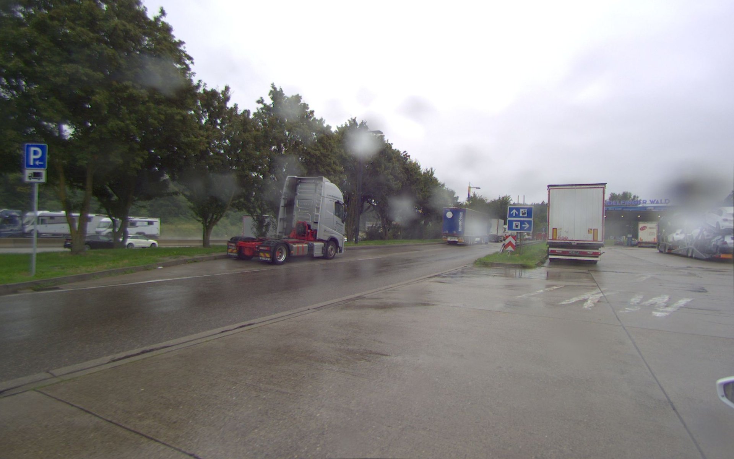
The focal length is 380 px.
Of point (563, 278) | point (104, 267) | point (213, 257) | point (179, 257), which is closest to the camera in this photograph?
point (104, 267)

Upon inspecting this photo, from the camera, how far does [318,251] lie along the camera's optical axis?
723 inches

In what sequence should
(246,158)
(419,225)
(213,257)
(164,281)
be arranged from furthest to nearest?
(419,225) → (246,158) → (213,257) → (164,281)

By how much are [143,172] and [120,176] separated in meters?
2.77

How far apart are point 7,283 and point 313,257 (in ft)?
35.1

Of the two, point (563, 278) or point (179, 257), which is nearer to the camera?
point (563, 278)

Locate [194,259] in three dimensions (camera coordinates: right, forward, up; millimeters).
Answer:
(-6712, 14391, -998)

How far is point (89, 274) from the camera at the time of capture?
10.2 meters

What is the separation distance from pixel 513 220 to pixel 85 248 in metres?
22.1

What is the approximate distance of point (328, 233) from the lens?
18777 millimetres

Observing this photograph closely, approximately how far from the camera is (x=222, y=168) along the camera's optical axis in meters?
19.7

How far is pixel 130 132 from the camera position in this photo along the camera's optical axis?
14.0 meters

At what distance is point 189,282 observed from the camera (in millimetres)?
9579

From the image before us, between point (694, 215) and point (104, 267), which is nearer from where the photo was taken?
point (104, 267)

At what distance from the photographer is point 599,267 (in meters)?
18.6

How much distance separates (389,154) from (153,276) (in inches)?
896

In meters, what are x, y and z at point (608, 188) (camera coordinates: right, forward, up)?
(11.66, 18.41, 2.05)

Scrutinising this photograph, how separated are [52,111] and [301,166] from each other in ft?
38.3

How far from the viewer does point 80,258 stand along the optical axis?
11.8m

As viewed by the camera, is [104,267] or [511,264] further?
[511,264]

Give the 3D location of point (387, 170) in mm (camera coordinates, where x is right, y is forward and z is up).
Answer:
(1368, 30041, 4708)

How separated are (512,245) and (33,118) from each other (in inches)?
799

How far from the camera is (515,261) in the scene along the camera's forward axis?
17515 millimetres
